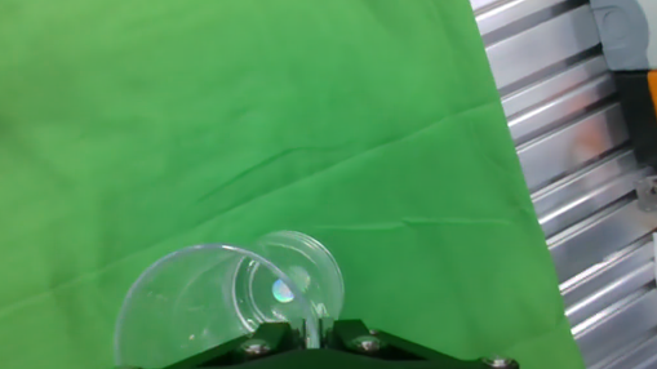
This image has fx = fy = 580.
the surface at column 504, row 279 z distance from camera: 43 centimeters
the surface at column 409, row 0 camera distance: 38 centimeters
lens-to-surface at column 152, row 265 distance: 33 centimeters
